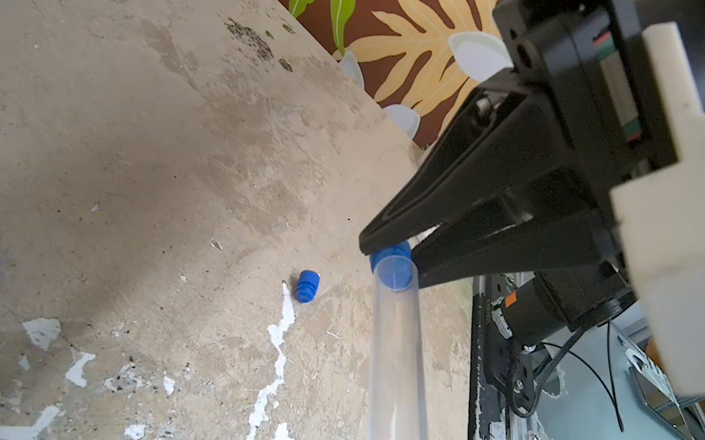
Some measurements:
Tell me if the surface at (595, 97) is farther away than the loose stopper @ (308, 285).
No
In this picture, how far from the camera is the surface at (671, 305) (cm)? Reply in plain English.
Measured from the camera, the surface at (671, 305) is 6 cm away.
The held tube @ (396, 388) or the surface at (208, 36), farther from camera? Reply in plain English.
Out of the held tube @ (396, 388) and the surface at (208, 36), the one further from the camera is the surface at (208, 36).
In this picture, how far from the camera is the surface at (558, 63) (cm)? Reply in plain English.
The distance between the camera and the surface at (558, 63) comes out to 12 cm.
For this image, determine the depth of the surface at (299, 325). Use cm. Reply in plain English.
Relative to the camera, the surface at (299, 325) sits at a depth of 30 cm.
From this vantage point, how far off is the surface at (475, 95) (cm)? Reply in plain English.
The image puts the surface at (475, 95) at a depth of 16 cm.
